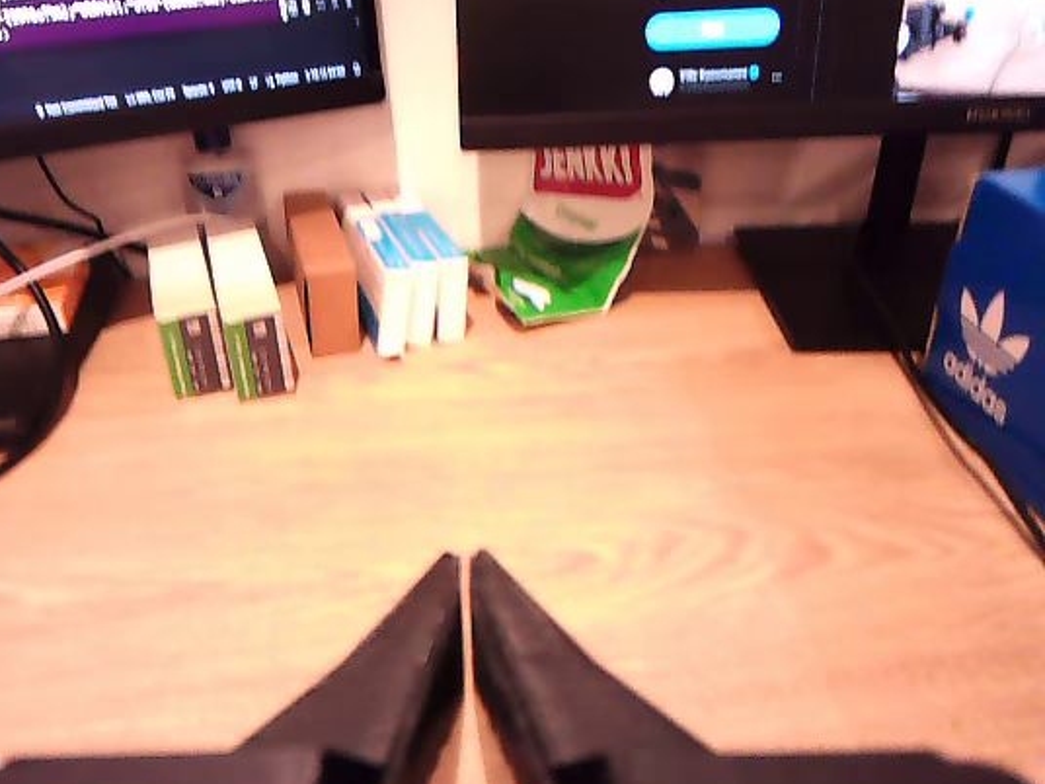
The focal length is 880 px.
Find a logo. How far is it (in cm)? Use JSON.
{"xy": [995, 355], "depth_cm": 38.7}
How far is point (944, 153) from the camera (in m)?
0.606
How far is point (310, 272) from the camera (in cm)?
49.4
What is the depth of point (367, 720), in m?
0.085
